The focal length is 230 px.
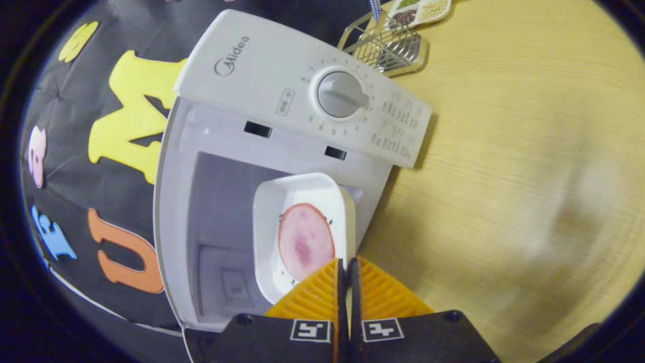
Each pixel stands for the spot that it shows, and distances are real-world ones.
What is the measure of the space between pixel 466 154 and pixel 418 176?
0.204 ft

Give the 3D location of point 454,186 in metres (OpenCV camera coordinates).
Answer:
(0.125, 0.006, 0.181)

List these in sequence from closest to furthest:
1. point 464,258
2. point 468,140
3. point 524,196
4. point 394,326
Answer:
point 394,326
point 524,196
point 464,258
point 468,140

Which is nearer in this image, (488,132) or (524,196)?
(524,196)

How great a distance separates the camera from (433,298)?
6.46 inches

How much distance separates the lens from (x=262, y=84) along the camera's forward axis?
0.432 feet

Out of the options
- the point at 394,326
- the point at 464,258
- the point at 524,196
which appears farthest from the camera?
the point at 464,258

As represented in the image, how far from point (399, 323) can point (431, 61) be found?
0.308m

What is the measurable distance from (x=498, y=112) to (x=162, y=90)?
0.610 m

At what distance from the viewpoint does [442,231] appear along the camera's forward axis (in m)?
0.182

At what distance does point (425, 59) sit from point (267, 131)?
23.7 cm

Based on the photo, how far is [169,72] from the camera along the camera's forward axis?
0.358m

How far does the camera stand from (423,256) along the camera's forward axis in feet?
0.635

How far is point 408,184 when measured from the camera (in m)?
0.235

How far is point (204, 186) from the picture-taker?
0.186 meters

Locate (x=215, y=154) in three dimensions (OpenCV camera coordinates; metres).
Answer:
(-0.090, -0.024, 0.166)

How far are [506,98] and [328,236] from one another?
21.5 cm

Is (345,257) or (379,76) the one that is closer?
(345,257)

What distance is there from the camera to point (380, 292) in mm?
95

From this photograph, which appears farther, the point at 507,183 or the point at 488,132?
the point at 488,132

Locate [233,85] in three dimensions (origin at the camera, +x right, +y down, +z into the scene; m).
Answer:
(-0.060, -0.071, 0.124)

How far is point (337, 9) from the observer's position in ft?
1.468

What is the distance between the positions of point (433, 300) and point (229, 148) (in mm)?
246
